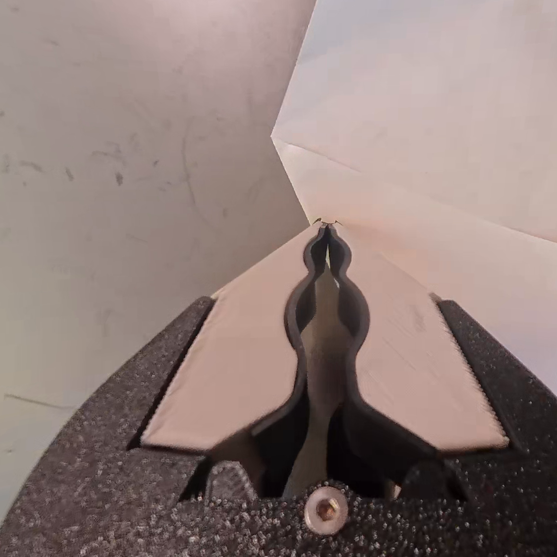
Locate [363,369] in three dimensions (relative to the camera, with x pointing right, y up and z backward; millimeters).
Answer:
(19, -19, -77)

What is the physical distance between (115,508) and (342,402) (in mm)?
98

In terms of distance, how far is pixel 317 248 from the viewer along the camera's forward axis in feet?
0.414

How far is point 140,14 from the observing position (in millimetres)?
177

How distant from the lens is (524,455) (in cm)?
5.8

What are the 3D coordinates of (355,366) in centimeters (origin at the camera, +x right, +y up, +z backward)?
(1.7, -1.8, -7.7)

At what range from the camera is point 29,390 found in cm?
16.7

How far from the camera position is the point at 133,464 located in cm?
6.6

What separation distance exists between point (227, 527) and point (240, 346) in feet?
0.125

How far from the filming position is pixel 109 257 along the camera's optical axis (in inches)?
6.59

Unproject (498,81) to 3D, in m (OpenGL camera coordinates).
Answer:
(0.094, 0.083, -0.146)

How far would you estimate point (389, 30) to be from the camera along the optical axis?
15.7cm

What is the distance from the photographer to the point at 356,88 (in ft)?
0.514

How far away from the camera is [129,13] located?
178 millimetres
